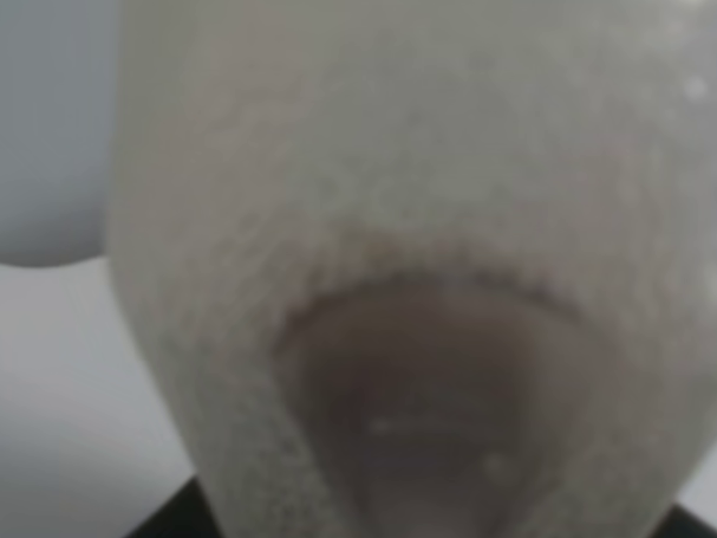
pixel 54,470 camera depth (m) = 0.231
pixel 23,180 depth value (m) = 0.314
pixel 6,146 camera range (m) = 0.325
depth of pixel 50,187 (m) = 0.313
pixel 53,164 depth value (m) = 0.320
